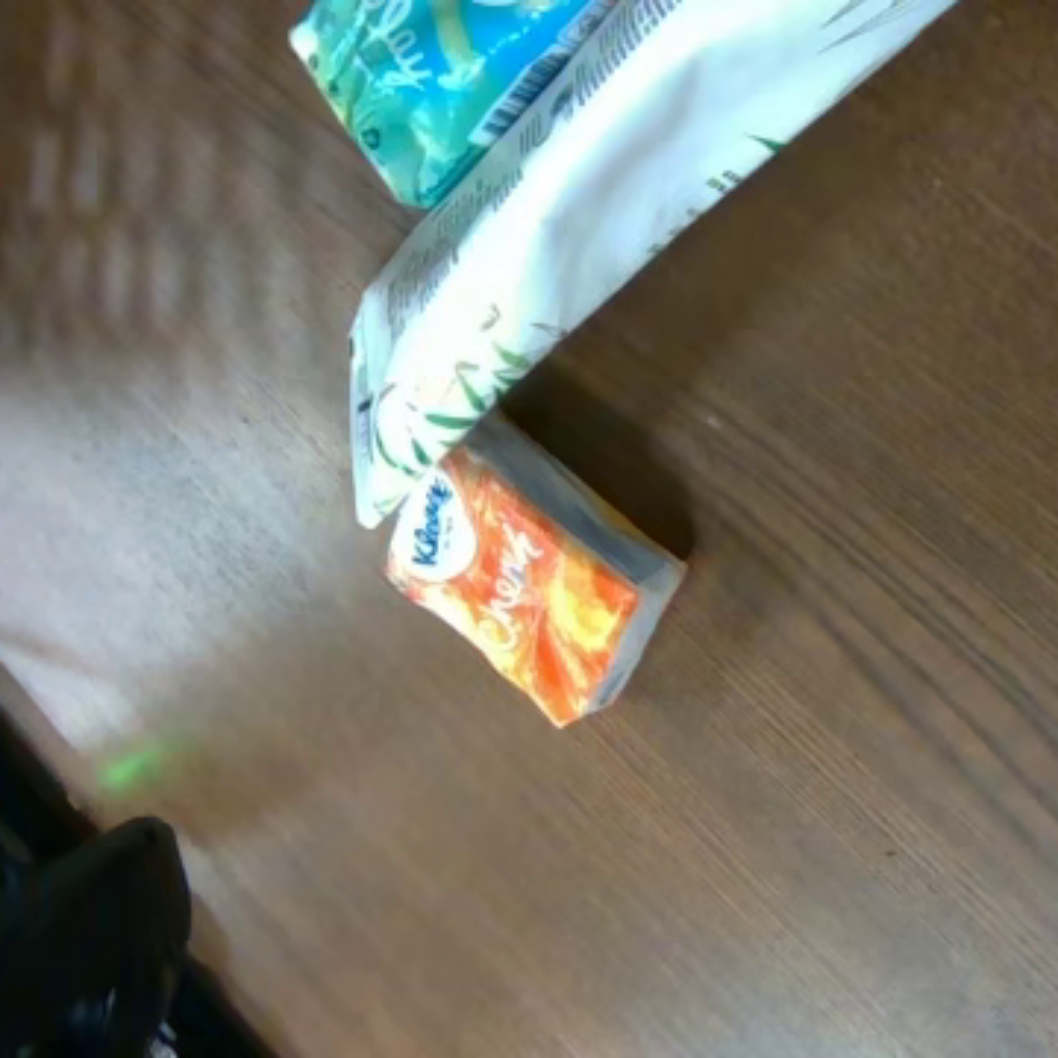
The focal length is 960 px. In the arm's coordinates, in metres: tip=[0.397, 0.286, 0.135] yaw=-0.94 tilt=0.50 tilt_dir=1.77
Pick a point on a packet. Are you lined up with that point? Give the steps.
Packet: at (521, 559)
Spot straight below the gripper: (929, 554)
Error right in the picture: about -0.093 m
Error up in the picture: about -0.007 m
Picture right, in the arm's axes = (cos(yaw), sin(yaw)) = (cos(-0.94), sin(-0.94)) = (0.590, -0.808)
Picture up, in the arm's axes = (-sin(yaw), cos(yaw)) = (0.808, 0.590)
Move = error right * picture right + error up * picture up = -0.093 * (0.590, -0.808) + (-0.007) * (0.808, 0.590) = (-0.061, 0.071) m
Target = tip + move = (0.397, 0.286) + (-0.061, 0.071) = (0.336, 0.357) m
Length of the move = sqrt((-0.061)^2 + 0.071^2) = 0.094 m
Lined up (within 0.02 m)? 0.094 >= 0.02, so no
